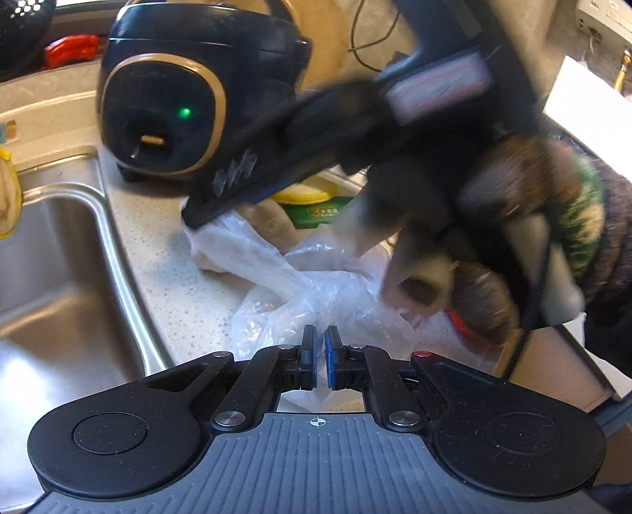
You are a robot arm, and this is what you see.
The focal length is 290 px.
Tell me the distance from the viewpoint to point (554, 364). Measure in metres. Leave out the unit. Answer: 0.480
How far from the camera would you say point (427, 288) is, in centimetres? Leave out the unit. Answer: 13.5
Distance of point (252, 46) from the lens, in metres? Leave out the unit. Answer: 0.187
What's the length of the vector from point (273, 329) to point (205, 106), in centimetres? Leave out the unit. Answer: 17.0
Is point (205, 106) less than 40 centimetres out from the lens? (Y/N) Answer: Y
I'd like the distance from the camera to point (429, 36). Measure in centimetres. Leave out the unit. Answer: 7.2
